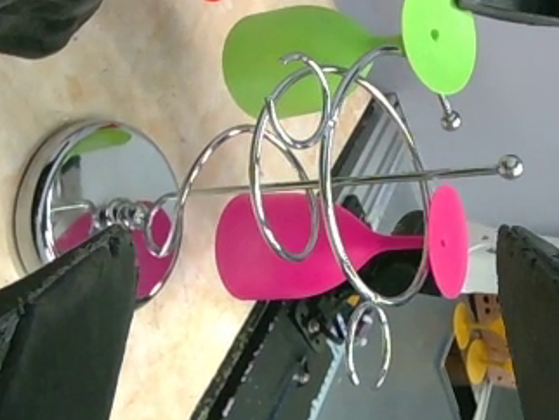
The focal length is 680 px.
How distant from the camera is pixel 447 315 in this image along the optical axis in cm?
108.4

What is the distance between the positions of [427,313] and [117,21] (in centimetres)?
67.1

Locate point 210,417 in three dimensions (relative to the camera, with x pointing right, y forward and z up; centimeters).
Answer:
(-6.0, 62.0, -18.3)

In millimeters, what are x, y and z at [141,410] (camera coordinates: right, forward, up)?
(-106, 545, -155)

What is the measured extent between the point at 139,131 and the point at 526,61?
55.0 centimetres

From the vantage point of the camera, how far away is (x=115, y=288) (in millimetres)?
137

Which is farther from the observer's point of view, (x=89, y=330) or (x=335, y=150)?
(x=335, y=150)

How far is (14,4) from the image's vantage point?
29.8 centimetres

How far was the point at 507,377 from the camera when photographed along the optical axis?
1.202 m

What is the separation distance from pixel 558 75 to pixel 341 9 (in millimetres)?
298

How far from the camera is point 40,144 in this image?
1.569 feet

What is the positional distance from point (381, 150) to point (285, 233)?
47.9 cm

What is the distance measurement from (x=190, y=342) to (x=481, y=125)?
1.849 feet

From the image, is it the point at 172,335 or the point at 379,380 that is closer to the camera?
the point at 172,335

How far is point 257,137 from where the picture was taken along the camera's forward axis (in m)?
0.378

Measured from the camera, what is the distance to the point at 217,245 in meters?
0.503

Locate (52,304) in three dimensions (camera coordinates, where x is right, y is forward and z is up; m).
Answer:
(-0.034, 0.106, -0.014)

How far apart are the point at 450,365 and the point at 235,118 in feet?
2.022

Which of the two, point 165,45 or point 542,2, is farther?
point 165,45

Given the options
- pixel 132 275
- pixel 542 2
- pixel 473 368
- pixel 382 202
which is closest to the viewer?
pixel 132 275

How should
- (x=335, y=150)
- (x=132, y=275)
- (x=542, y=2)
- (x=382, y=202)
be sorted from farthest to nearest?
(x=382, y=202) > (x=335, y=150) > (x=542, y=2) > (x=132, y=275)

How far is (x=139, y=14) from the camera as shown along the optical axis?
0.563 metres

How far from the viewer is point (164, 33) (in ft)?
1.925
